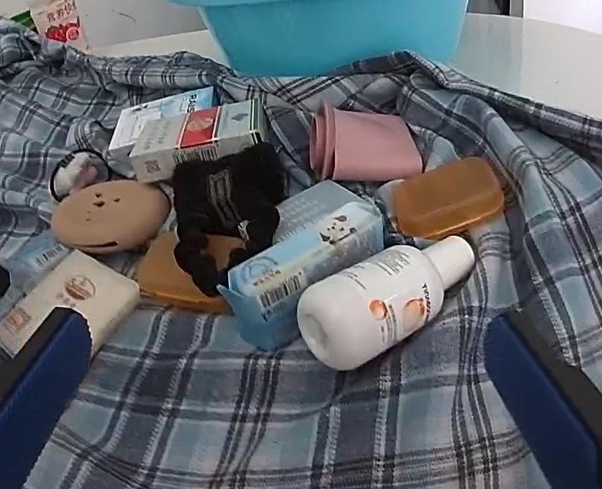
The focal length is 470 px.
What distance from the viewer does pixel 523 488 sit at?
0.488ft

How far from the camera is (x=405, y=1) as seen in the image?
0.281 meters

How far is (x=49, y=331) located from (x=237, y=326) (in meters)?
0.145

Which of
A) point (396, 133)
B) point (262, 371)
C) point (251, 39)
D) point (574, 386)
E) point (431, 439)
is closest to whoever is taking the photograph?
point (574, 386)

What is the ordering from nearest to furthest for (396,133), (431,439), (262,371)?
1. (431,439)
2. (262,371)
3. (396,133)

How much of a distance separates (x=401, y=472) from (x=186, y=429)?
0.095 m

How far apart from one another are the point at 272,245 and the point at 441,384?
98 millimetres

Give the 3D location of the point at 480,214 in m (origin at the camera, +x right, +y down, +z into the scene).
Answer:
(0.095, -0.014, 0.235)

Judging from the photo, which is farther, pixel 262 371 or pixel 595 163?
pixel 595 163

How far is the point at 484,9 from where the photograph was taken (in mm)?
2407

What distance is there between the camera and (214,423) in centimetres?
19.8

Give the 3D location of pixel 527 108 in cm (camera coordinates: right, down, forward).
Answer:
(13.6, -7.7, 24.8)

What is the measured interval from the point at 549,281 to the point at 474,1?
298.9 centimetres

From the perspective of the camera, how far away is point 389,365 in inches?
7.50

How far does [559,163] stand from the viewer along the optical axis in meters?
0.244

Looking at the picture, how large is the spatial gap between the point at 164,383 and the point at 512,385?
0.168 meters

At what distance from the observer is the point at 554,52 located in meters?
0.399

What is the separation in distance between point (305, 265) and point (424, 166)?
4.73 inches

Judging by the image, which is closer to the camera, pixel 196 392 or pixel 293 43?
pixel 196 392

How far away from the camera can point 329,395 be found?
0.200 metres

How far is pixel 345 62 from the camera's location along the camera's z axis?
1.035 feet

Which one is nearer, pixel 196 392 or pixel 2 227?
pixel 196 392

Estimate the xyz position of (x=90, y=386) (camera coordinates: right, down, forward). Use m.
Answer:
(-0.107, 0.077, 0.217)
